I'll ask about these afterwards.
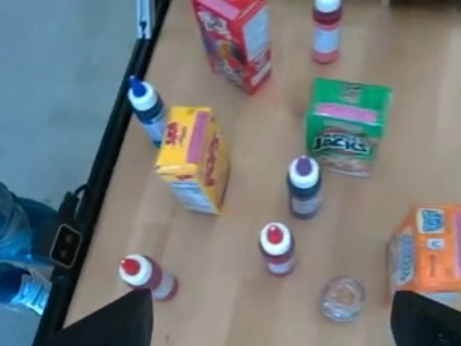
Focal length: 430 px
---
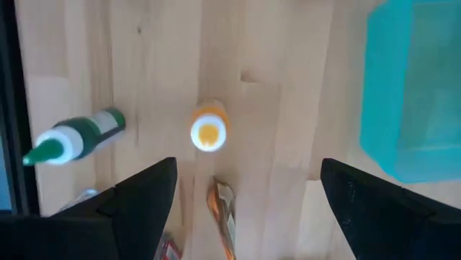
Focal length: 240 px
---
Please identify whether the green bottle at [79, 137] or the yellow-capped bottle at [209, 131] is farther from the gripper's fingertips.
the green bottle
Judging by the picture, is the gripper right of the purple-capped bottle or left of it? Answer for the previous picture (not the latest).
left
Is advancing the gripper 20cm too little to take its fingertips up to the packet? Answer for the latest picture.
no
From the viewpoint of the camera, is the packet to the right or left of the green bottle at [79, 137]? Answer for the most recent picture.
right
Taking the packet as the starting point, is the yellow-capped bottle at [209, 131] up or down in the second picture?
up
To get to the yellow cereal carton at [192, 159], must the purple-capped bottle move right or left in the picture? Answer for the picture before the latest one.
left
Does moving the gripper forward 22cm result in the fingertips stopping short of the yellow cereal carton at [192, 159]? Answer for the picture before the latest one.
yes
